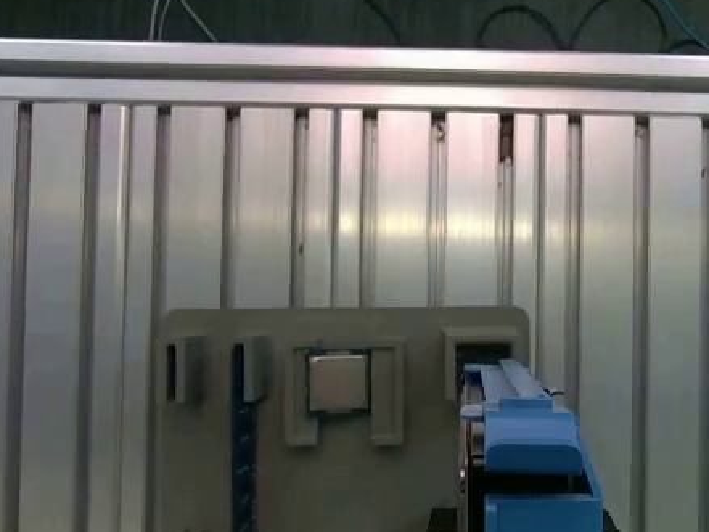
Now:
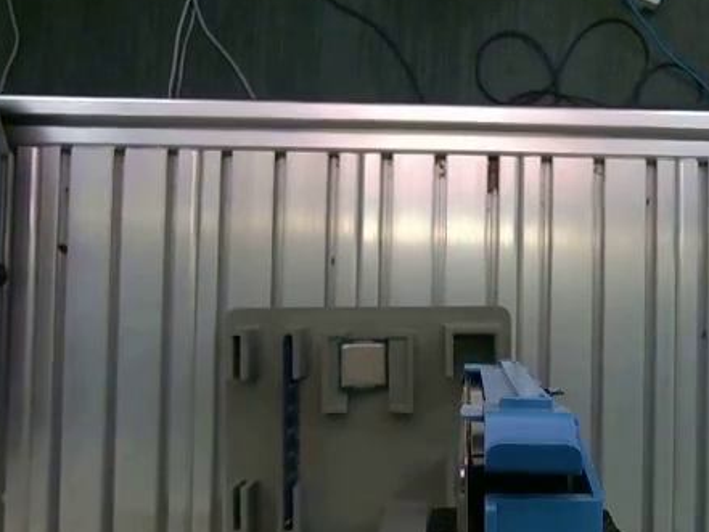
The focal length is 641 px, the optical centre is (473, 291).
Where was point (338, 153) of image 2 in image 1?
[307, 110]
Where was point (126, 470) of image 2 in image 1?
[33, 518]
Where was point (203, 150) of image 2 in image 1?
[133, 105]
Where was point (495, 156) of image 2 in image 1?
[509, 114]
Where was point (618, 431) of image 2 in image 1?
[666, 467]
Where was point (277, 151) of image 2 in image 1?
[228, 108]
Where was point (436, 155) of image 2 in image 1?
[433, 112]
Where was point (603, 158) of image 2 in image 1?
[647, 117]
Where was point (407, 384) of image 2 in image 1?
[395, 408]
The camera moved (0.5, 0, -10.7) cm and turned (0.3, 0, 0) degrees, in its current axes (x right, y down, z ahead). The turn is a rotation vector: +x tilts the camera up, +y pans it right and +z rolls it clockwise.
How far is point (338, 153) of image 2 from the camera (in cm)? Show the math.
In image 1: (307, 110)
Lens distortion: small
With the camera's turn undone = (307, 110) rotated by (-0.3, 0, 0) degrees = (307, 114)
Parallax in y = 114 − 153 = -39 px
Pixels from centre = 114 − 291 = -177 px
Depth = (focal length × move down − pixels from centre × move ahead) / parallax = (641 × 0 − (-177) × (-10.7)) / (-39) = (0 − 1893.9) / (-39) = -1893.9 / (-39) = 48.6 cm
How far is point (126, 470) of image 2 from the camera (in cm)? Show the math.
In image 1: (33, 518)
Lens distortion: too large to triangulate
Estimated depth ≈ 46.6 cm
